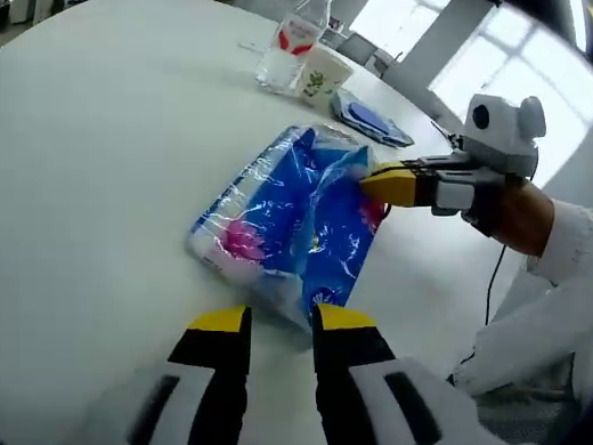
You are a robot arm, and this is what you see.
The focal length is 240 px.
Vertical direction in the photo, the bottle to the blue plastic package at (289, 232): down.
Vertical direction in the photo, the blue plastic package to the paper cup: up.
depth from camera, the bottle vs the blue plastic package: farther
depth from camera, the blue plastic package vs the paper cup: closer
